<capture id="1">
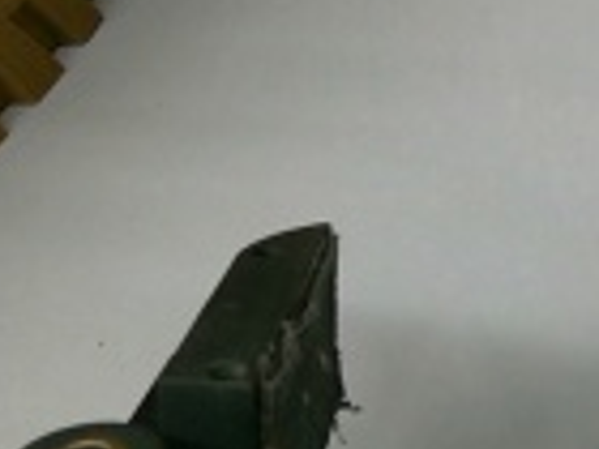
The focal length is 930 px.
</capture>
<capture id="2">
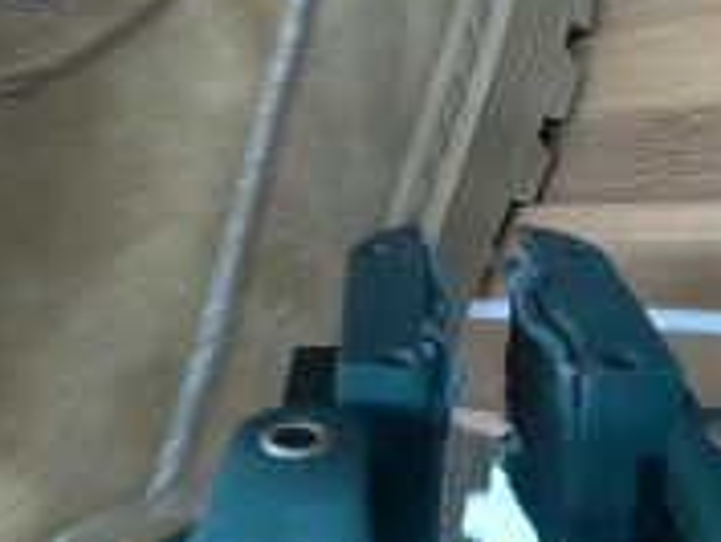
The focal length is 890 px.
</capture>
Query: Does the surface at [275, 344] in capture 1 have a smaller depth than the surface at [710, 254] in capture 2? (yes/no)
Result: Yes
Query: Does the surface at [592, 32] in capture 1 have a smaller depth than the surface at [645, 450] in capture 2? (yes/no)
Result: No
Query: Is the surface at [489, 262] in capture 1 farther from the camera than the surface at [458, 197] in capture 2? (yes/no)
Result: No
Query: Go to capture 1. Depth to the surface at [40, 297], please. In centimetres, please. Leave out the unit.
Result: 16.3
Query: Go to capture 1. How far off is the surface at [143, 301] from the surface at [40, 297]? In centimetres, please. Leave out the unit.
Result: 1.9
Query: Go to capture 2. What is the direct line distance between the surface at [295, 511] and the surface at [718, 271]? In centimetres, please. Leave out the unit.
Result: 10.4
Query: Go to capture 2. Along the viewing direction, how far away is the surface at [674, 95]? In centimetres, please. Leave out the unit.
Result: 16.0
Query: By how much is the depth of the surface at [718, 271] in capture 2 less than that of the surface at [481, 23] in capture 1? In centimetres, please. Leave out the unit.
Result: 3.2
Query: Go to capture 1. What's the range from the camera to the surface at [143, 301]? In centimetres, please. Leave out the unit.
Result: 15.6
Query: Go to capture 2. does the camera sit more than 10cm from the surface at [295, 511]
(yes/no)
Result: No
